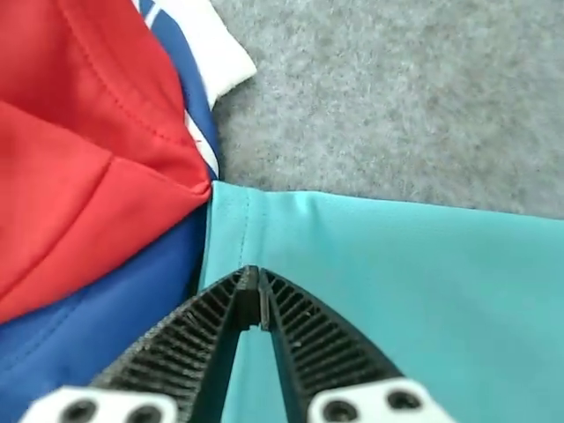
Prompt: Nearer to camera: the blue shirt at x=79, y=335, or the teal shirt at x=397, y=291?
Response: the blue shirt

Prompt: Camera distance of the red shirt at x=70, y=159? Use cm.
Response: 10.8 centimetres

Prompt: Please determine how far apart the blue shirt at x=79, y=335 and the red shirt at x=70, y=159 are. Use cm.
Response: 5.2 centimetres

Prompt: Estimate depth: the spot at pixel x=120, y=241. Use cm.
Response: 11.8 centimetres

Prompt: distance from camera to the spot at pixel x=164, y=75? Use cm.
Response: 13.5 centimetres

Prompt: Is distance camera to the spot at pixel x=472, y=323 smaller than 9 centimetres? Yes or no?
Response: no

